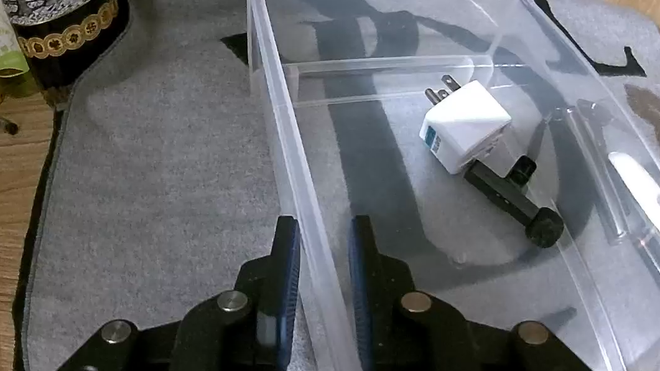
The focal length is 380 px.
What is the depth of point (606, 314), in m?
0.15
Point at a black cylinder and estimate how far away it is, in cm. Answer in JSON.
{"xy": [511, 197], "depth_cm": 17.3}
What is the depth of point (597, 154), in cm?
16.1
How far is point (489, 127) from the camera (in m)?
0.17
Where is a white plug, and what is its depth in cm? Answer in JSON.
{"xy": [464, 126], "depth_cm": 17.7}
